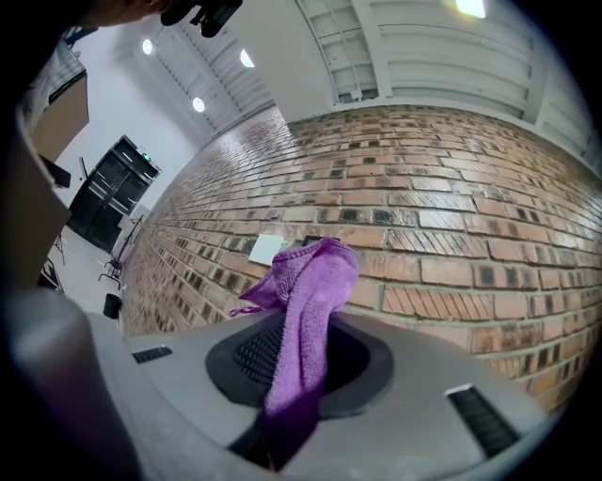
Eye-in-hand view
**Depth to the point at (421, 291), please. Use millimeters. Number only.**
205

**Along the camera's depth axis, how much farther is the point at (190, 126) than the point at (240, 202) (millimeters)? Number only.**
2948

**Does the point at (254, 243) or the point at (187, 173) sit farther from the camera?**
point at (187, 173)

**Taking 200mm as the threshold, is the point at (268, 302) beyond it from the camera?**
no

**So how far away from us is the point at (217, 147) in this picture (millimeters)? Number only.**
2043

